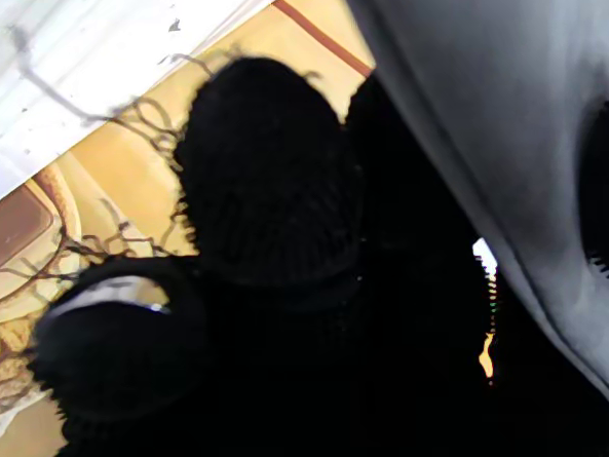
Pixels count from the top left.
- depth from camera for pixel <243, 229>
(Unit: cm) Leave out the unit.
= 6.8
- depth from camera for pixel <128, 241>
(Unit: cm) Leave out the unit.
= 51.1
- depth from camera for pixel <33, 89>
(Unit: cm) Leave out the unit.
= 35.0
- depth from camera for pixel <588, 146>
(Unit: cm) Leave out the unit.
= 7.9
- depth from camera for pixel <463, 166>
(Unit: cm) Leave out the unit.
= 7.4
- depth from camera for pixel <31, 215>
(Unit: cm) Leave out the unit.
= 51.1
